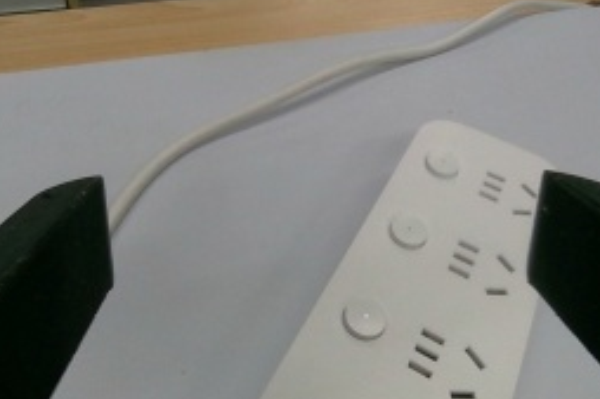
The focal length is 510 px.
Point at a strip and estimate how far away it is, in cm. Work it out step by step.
Position in the image: (412, 301)
Endpoints: (335, 275), (516, 381)
Apparent span = √((516 − 335)² + (381 − 275)²) = 210 px
Real span ≈ 6.6 cm
Distance from the camera = focal length × real span ÷ apparent span = 510 × 6.6 ÷ 210 = 16.0 cm
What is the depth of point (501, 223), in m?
0.203
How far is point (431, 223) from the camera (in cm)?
20.1
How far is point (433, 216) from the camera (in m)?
0.203
